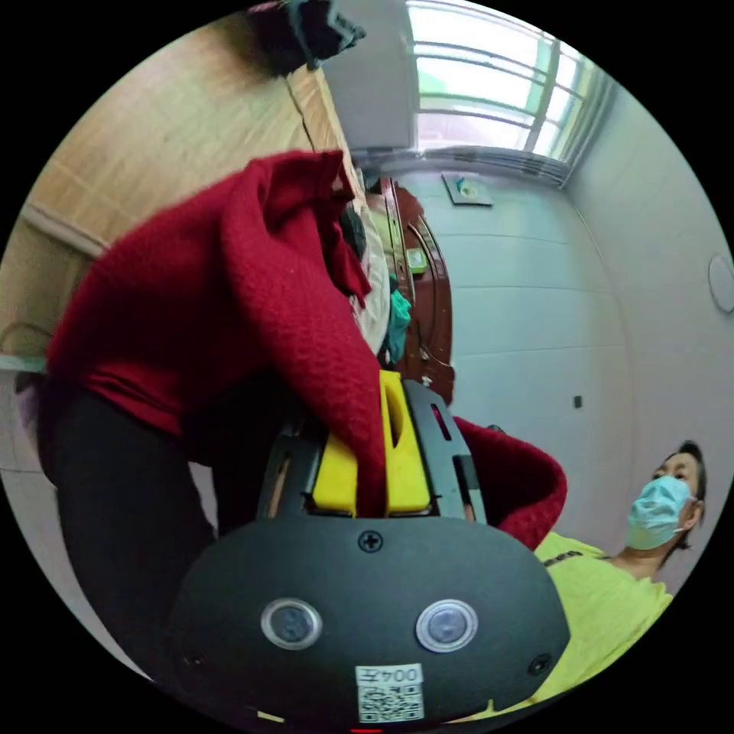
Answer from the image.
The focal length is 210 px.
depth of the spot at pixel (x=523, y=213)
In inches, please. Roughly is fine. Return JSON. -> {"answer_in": 81}
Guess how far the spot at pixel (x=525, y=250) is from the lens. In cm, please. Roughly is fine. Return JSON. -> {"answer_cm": 206}
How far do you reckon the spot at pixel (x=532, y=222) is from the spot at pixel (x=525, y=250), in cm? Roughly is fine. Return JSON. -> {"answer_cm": 60}
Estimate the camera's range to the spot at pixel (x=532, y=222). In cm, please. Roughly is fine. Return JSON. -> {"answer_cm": 202}
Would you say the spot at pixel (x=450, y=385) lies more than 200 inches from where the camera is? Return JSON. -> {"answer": false}
